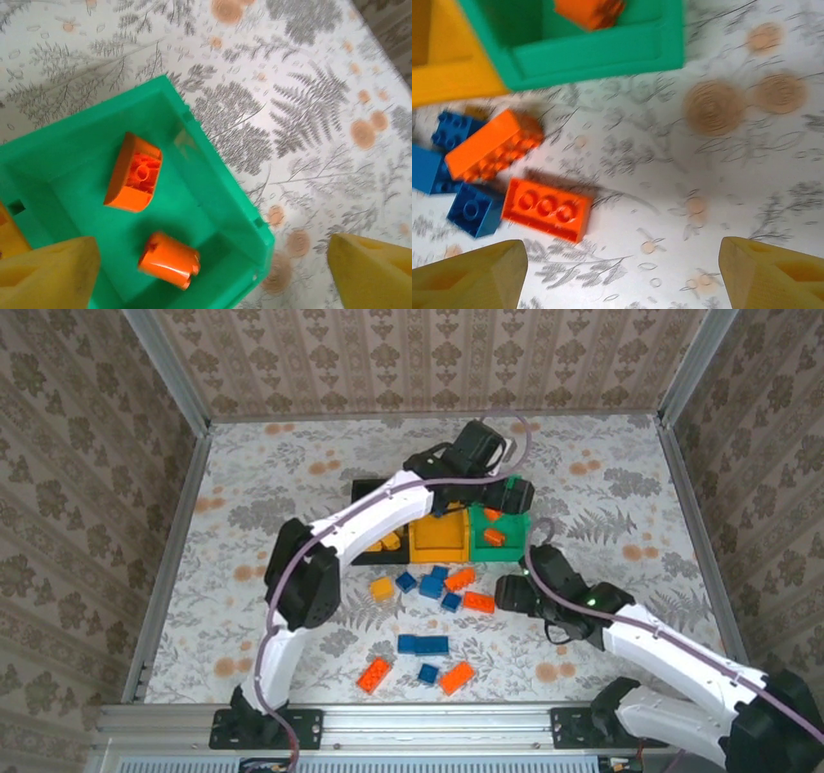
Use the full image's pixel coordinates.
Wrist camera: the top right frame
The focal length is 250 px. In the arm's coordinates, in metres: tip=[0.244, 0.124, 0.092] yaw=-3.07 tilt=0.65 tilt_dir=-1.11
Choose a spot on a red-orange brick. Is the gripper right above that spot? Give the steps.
Red-orange brick: at (546, 209)
Going straight down, the gripper lands at: (654, 224)
Gap right in the picture ≈ -0.076 m
Gap up in the picture ≈ 0.010 m
Picture right, in the arm's axes = (cos(yaw), sin(yaw)) = (cos(-3.07), sin(-3.07)) = (-0.997, -0.072)
Picture up, in the arm's axes = (-sin(yaw), cos(yaw)) = (0.072, -0.997)
Move = gap right * picture right + gap up * picture up = -0.076 * (-0.997, -0.072) + 0.010 * (0.072, -0.997) = (0.076, -0.004) m
New position = tip + move = (0.244, 0.124) + (0.076, -0.004) = (0.320, 0.120) m
Distance to move = sqrt(0.076^2 + (-0.004)^2) = 0.076 m
Lined up (within 0.02 m)? 0.076 >= 0.02, so no
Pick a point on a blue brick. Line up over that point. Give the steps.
Blue brick: at (473, 209)
Going straight down, the gripper lands at: (654, 224)
Gap right in the picture ≈ -0.134 m
Gap up in the picture ≈ 0.011 m
Picture right, in the arm's axes = (cos(yaw), sin(yaw)) = (cos(-3.07), sin(-3.07)) = (-0.997, -0.072)
Picture up, in the arm's axes = (-sin(yaw), cos(yaw)) = (0.072, -0.997)
Move = gap right * picture right + gap up * picture up = -0.134 * (-0.997, -0.072) + 0.011 * (0.072, -0.997) = (0.134, -0.001) m
New position = tip + move = (0.244, 0.124) + (0.134, -0.001) = (0.378, 0.123) m
Distance to move = sqrt(0.134^2 + (-0.001)^2) = 0.134 m
Lined up before moving (within 0.02 m)? 0.134 >= 0.02, so no
